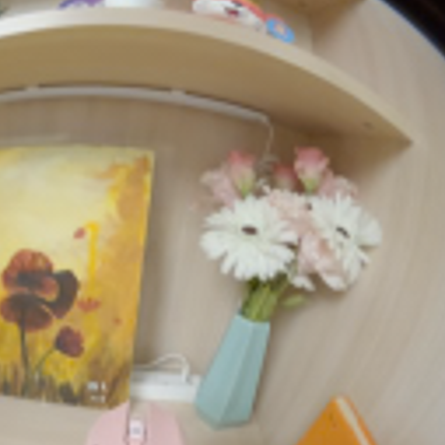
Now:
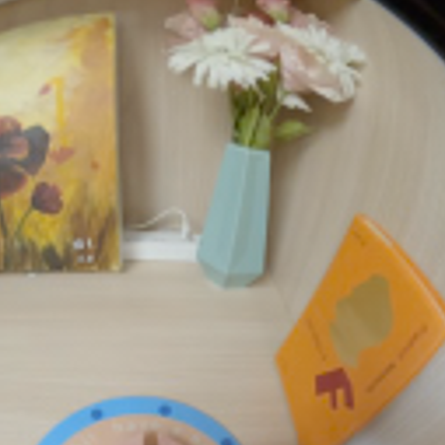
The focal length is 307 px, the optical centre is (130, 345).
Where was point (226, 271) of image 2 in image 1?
[218, 419]
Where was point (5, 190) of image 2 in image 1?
[30, 326]
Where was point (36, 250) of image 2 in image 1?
[54, 385]
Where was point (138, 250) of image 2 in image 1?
[142, 390]
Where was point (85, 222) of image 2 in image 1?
[102, 369]
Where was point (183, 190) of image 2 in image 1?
[186, 336]
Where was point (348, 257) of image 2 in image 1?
[321, 432]
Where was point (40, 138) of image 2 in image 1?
[70, 284]
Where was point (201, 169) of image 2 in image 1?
[204, 319]
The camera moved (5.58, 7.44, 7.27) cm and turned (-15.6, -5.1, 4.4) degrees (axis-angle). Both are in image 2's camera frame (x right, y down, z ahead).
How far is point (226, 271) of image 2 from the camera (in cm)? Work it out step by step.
Same point in image 1: (218, 419)
Lens distortion: too large to triangulate
Depth by eye ≈ 36.9 cm
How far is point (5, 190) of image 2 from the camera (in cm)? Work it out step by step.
Same point in image 1: (30, 326)
Lens distortion: too large to triangulate
Depth by eye ≈ 35.7 cm
